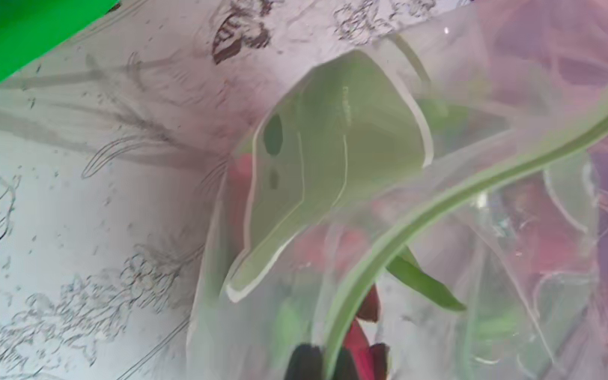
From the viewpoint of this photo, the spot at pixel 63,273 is 31 centimetres away.
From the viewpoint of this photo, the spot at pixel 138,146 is 34 centimetres away.
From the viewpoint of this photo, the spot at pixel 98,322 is 32 centimetres away.
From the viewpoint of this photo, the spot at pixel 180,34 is 36 centimetres away.
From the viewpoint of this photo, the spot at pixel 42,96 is 30 centimetres away.
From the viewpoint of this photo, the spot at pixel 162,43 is 35 centimetres away.
